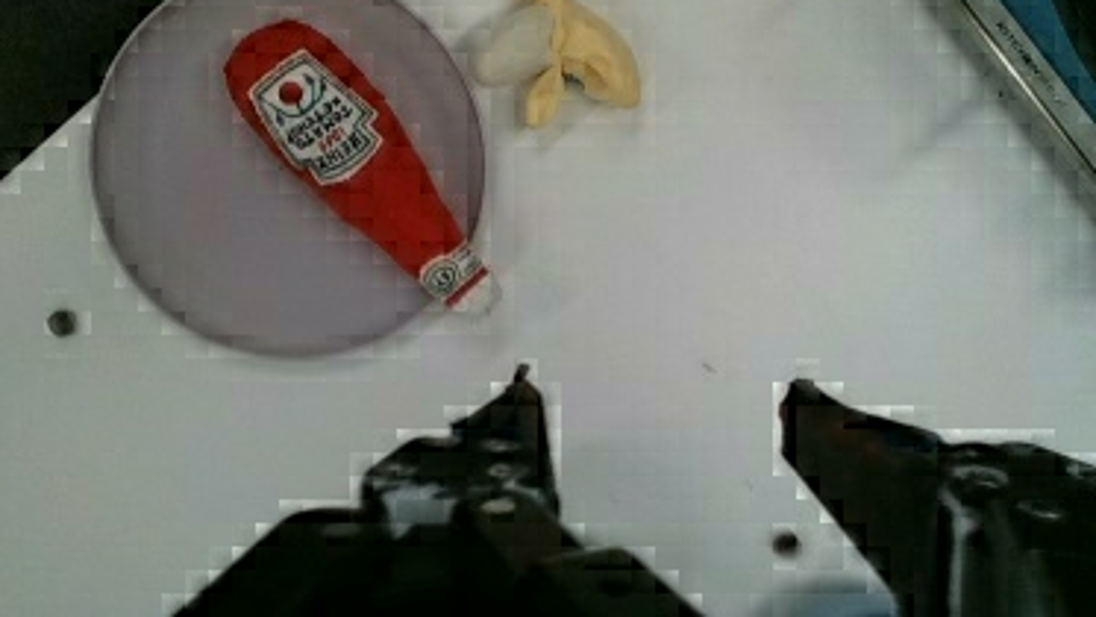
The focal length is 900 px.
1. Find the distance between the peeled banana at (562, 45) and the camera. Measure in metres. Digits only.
0.555
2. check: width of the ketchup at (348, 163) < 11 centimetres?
yes
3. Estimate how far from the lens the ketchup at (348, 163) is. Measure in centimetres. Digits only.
53.2
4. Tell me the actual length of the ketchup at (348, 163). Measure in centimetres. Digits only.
21.8
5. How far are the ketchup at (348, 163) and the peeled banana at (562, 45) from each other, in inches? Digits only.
5.9
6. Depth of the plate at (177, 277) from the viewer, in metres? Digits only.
0.565
